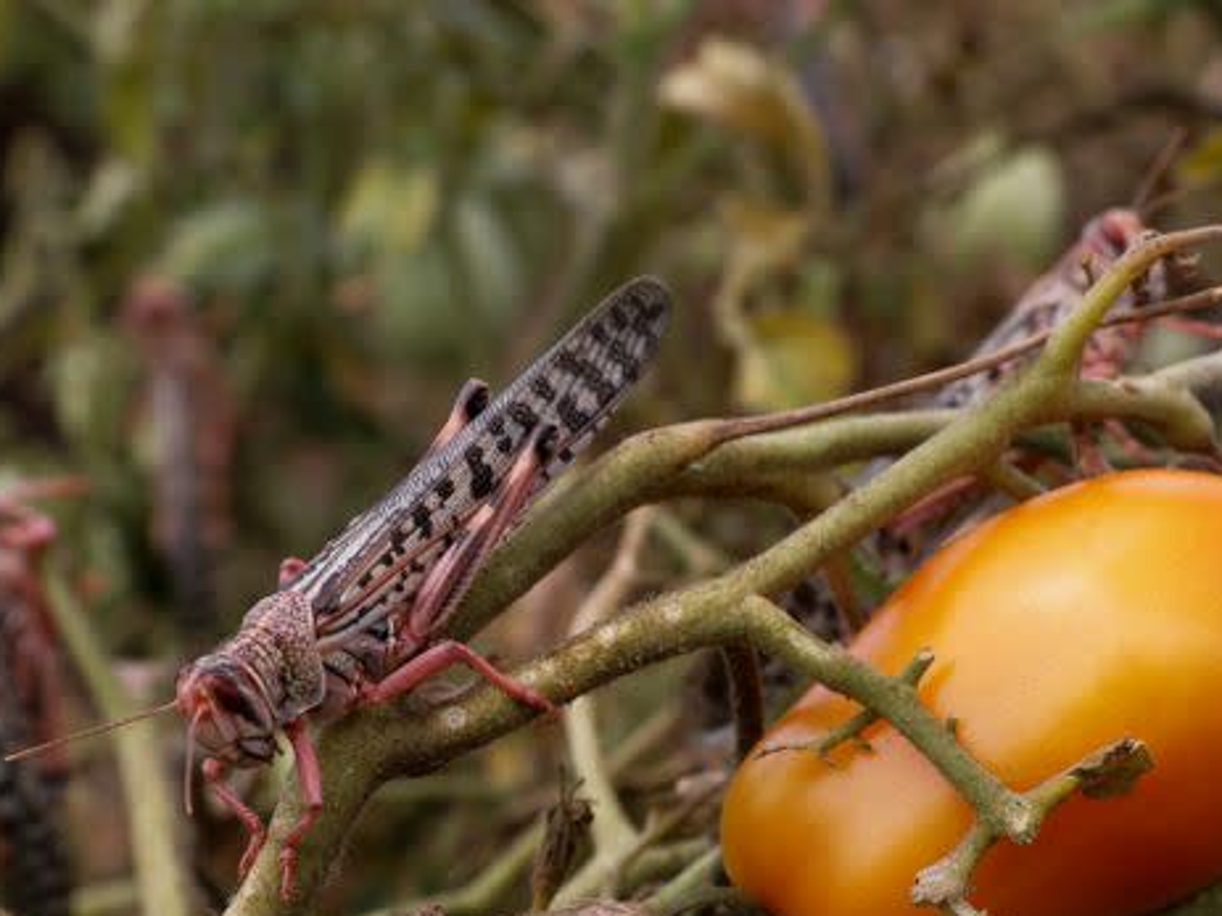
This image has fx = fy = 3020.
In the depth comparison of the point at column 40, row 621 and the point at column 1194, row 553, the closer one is the point at column 1194, row 553.
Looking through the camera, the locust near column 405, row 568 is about 279 mm away.
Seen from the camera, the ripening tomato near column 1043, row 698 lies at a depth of 270 mm.
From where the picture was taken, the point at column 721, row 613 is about 273 mm away.
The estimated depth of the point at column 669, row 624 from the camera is 273 mm.
